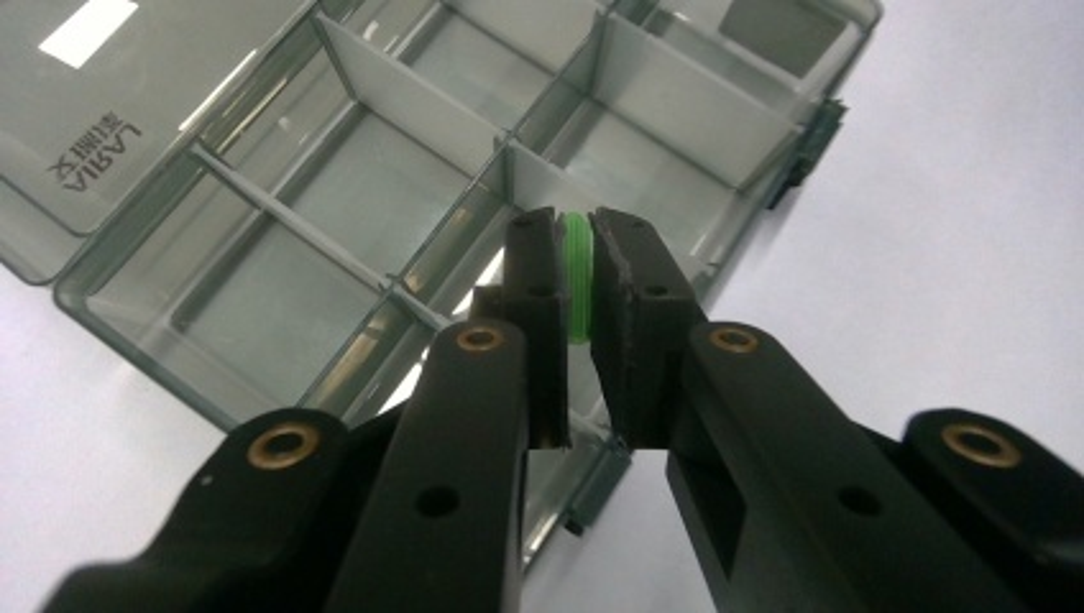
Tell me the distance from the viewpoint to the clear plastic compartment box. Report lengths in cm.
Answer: 13.7
